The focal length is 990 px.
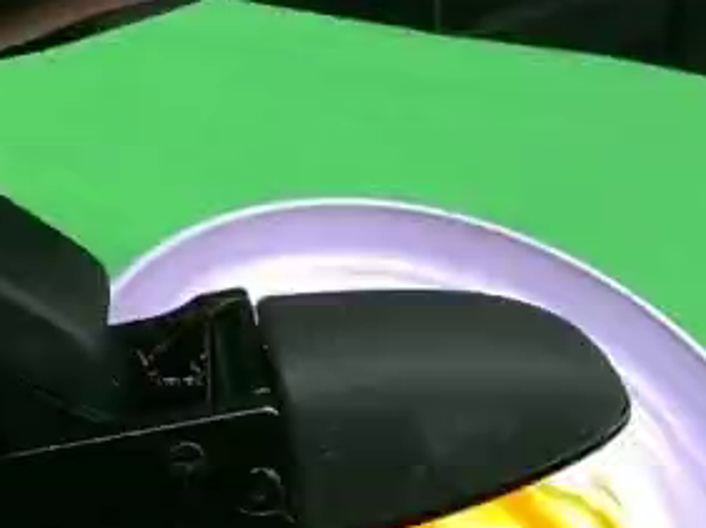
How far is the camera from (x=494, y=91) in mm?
503

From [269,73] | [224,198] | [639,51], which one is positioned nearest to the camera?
[224,198]

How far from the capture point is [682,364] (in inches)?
12.08

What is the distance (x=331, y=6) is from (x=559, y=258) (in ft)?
2.164

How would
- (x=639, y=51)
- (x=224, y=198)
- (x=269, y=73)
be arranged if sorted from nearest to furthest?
1. (x=224, y=198)
2. (x=269, y=73)
3. (x=639, y=51)

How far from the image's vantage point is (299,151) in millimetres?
410

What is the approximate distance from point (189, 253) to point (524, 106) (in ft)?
0.829

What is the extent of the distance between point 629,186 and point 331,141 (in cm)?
13.6

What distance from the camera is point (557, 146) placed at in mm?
467

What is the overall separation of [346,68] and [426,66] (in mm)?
49

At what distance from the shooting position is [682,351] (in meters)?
0.308

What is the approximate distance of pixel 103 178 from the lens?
362 millimetres

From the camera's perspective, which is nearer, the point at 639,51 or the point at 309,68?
the point at 309,68

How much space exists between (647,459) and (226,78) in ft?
0.845

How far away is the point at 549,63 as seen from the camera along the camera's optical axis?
0.552m

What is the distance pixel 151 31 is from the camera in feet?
1.562

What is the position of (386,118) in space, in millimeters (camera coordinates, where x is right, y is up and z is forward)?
(15, 67, 452)

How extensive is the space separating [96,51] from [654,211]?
0.850ft

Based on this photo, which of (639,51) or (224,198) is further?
(639,51)

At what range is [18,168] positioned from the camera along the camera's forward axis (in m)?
0.355

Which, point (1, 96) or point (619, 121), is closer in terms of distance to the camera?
point (1, 96)

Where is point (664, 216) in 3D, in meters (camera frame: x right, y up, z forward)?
(0.134, 0.021, 0.433)

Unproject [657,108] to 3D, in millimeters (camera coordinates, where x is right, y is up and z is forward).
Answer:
(161, 83, 532)
